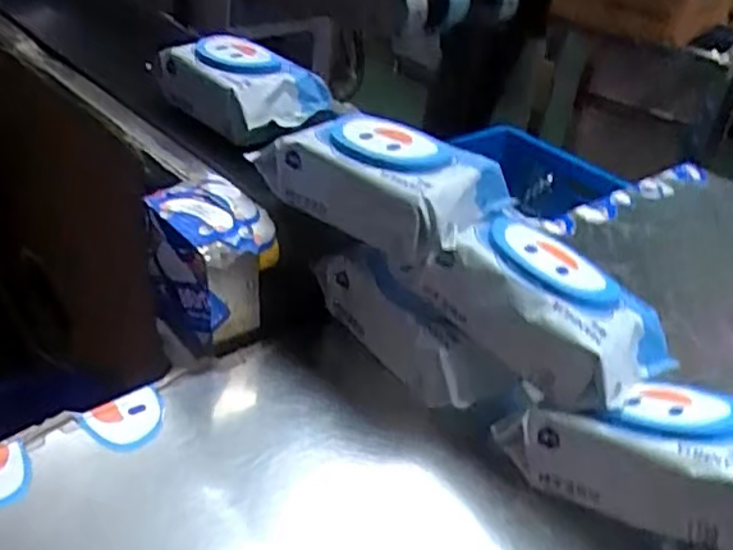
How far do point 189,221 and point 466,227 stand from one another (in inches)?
8.85

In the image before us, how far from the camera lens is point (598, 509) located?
1.712 feet

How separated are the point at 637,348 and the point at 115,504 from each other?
0.384m

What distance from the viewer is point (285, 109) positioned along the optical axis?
701 millimetres

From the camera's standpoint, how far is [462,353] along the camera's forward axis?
1.882 feet

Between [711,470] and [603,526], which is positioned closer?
[711,470]

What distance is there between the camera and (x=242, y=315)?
0.638 m

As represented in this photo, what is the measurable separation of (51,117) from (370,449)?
0.607 m

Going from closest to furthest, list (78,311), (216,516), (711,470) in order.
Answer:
1. (711,470)
2. (216,516)
3. (78,311)

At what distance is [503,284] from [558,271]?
0.042 meters

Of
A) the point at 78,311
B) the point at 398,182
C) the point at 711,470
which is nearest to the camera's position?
the point at 711,470

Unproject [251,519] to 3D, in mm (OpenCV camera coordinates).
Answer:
(-78, 165, 505)

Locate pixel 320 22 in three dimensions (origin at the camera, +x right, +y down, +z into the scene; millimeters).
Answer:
(-73, -402, 1193)

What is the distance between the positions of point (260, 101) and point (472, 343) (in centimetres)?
30.2

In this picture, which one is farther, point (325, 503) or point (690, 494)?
point (325, 503)

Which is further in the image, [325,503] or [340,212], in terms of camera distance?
[340,212]

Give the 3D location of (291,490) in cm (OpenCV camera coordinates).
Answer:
(-5.3, 15.2, 52.8)

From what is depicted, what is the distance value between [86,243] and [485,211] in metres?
0.686

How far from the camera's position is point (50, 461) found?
52.8cm

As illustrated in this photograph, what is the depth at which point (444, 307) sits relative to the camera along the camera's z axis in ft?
1.898

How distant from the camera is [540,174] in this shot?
172.5 cm

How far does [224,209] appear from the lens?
2.061 ft

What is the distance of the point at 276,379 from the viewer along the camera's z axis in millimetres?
617
